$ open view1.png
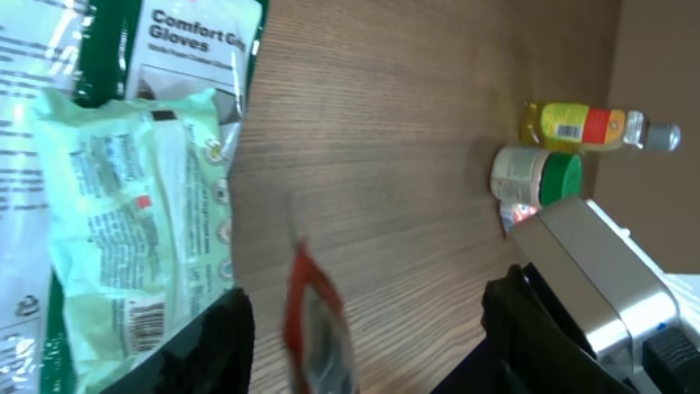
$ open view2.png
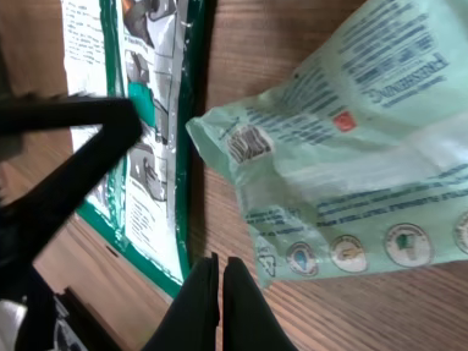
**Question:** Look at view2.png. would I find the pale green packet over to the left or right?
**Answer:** Right

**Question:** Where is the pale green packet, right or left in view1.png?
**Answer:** Left

